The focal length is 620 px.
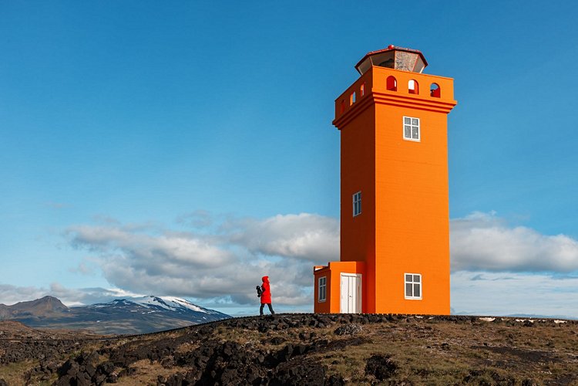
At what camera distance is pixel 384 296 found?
29953 millimetres

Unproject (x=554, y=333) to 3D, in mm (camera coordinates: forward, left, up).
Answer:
(23641, -10157, -5351)

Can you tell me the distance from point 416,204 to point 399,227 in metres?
1.56

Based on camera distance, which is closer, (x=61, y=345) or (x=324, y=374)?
(x=324, y=374)

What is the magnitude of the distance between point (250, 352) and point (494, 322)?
10699mm

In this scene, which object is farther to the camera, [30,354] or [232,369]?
[30,354]

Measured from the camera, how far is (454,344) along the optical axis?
2084 centimetres

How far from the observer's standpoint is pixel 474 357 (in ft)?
63.2

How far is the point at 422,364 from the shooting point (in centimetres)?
1820

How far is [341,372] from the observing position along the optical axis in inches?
719

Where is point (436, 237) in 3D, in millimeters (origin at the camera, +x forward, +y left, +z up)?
(31438, -7508, -2254)

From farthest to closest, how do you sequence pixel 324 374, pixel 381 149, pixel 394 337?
pixel 381 149 → pixel 394 337 → pixel 324 374

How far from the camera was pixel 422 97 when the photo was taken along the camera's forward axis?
106 ft

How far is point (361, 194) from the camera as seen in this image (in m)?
32.1

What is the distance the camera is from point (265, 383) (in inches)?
751

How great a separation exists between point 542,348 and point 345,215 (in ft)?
47.9

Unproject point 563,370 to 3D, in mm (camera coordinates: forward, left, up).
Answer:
(18016, -8010, -5156)

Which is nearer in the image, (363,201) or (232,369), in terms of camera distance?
(232,369)

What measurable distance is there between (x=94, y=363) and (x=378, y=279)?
44.1ft

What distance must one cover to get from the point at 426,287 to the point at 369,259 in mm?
3176

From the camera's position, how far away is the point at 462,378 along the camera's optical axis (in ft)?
55.7

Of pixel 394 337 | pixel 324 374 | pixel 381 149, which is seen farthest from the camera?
pixel 381 149

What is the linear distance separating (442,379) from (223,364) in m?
8.09
